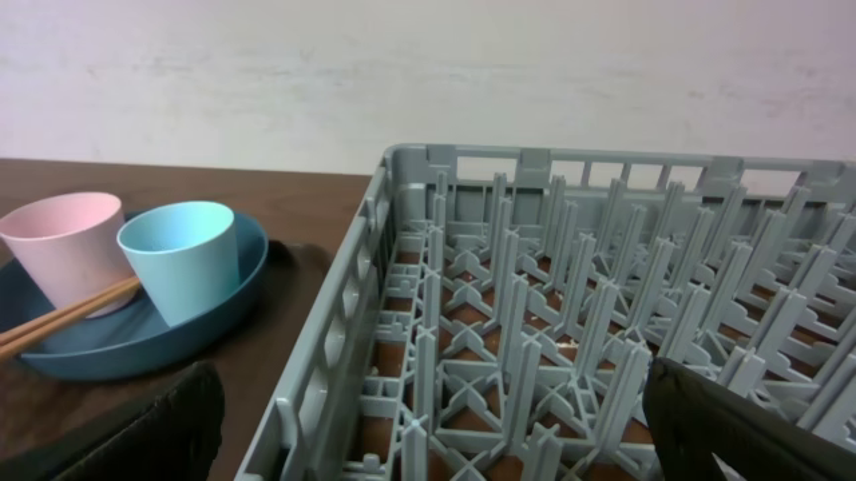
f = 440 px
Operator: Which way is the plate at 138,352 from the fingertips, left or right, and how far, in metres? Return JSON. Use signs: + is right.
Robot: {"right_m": -0.185}
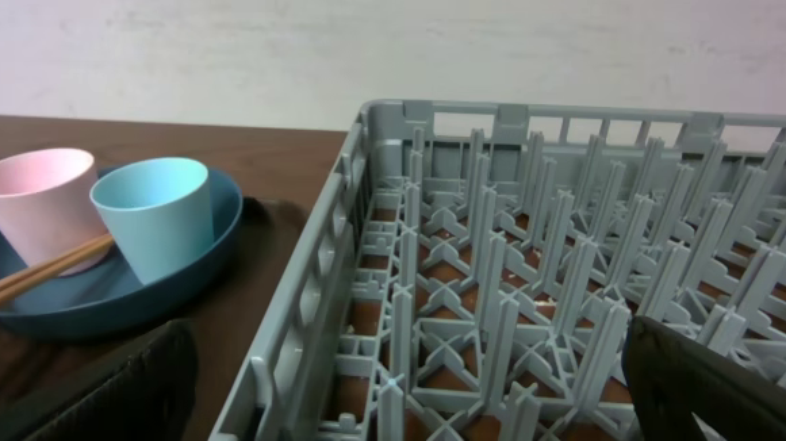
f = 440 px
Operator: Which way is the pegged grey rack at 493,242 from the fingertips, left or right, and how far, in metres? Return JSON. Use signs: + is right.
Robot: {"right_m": 0.054}
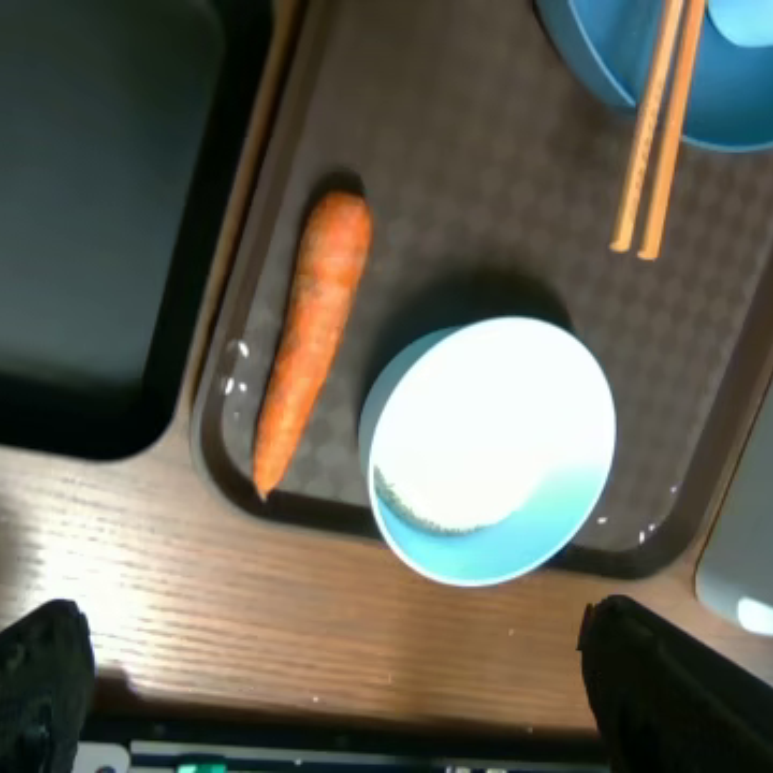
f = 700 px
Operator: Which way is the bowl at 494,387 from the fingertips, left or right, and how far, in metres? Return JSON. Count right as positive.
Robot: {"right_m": 0.077}
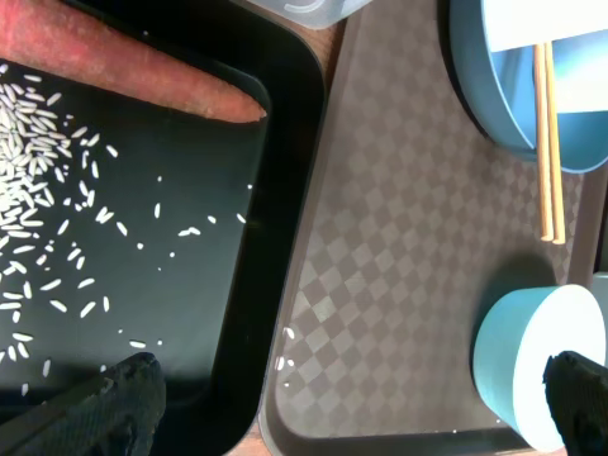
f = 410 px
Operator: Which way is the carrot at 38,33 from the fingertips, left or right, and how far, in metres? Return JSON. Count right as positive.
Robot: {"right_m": -0.107}
